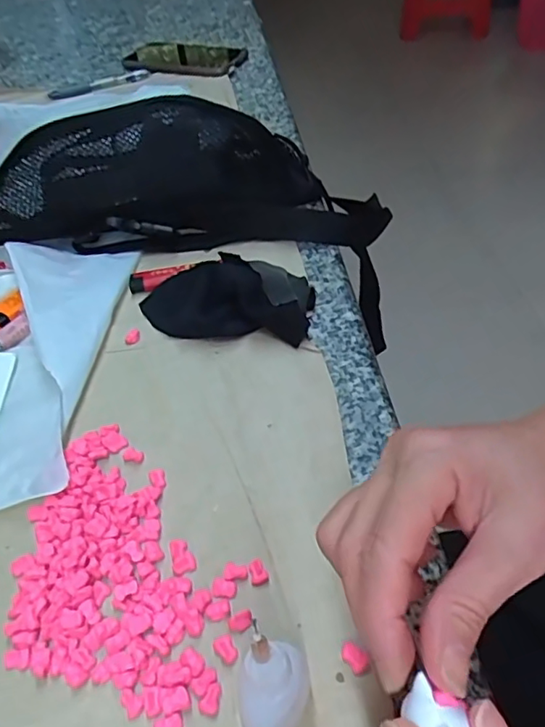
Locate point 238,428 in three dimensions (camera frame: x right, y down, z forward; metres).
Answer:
(-0.021, 0.040, 0.358)

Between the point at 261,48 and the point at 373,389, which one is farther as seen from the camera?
the point at 261,48

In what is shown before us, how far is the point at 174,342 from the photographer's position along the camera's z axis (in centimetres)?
41.2

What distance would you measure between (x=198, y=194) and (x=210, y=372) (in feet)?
0.556

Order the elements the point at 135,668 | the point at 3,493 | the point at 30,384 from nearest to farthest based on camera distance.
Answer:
the point at 135,668 → the point at 3,493 → the point at 30,384

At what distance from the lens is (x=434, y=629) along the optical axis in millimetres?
195

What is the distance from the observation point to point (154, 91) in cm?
77.6

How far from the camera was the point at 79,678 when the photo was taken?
263 millimetres

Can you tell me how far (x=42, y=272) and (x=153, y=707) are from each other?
324 millimetres

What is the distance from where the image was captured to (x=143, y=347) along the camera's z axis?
414mm

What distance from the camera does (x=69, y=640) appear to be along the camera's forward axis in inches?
10.75

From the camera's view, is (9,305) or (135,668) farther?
(9,305)

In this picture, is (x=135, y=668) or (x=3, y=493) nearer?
(x=135, y=668)

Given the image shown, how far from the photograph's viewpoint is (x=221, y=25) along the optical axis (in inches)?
36.56

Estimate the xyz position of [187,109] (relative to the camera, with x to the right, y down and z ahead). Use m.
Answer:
(-0.071, -0.210, 0.479)

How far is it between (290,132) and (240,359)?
34.3 centimetres

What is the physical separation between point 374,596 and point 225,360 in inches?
8.99

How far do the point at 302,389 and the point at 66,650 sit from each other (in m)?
0.195

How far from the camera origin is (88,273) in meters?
0.467

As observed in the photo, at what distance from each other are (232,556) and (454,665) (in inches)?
5.41

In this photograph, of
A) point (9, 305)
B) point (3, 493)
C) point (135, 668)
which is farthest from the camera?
point (9, 305)

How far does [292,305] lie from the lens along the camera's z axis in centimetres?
39.8

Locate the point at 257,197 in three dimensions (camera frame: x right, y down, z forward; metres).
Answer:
(-0.013, -0.142, 0.495)
